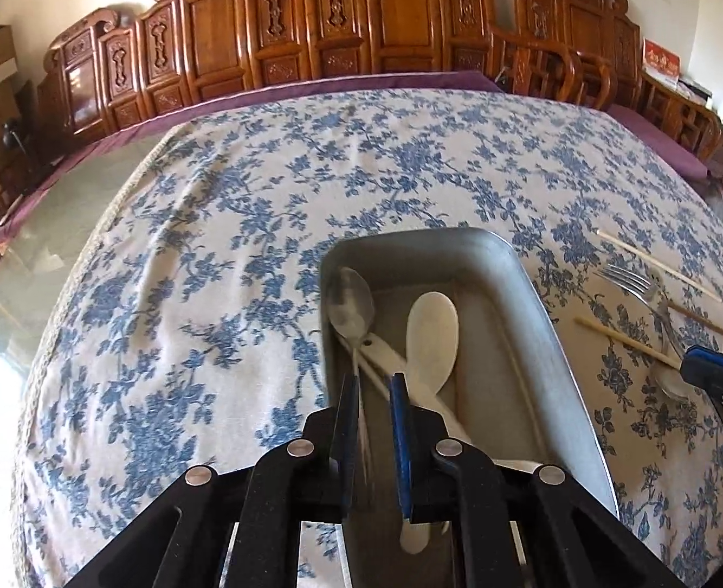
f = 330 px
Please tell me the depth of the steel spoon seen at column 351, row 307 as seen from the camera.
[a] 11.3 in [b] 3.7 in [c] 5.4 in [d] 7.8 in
[d] 7.8 in

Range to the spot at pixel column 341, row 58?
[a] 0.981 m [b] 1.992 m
[a] 0.981 m

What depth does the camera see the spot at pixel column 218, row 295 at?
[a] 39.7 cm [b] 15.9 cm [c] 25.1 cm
[c] 25.1 cm

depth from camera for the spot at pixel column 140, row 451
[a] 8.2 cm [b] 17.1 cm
[b] 17.1 cm

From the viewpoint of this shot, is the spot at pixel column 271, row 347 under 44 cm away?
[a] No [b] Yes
[b] Yes

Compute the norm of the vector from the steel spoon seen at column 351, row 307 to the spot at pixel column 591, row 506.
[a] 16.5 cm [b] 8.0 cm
[a] 16.5 cm

